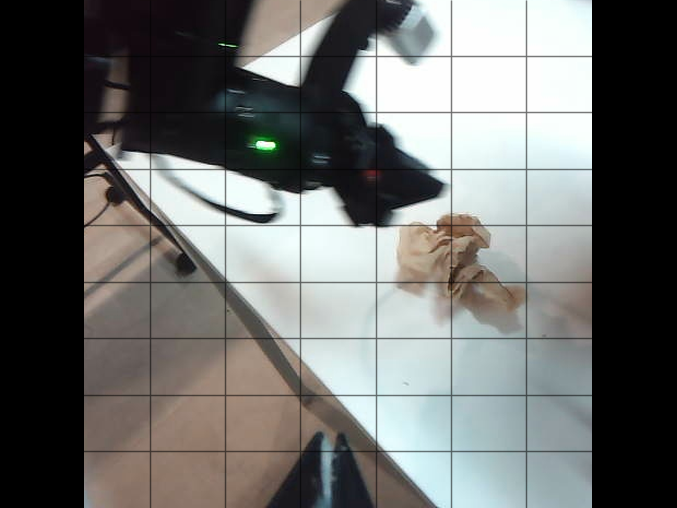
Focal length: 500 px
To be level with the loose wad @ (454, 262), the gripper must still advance 28 cm.
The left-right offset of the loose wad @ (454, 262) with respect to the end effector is 7 cm right.
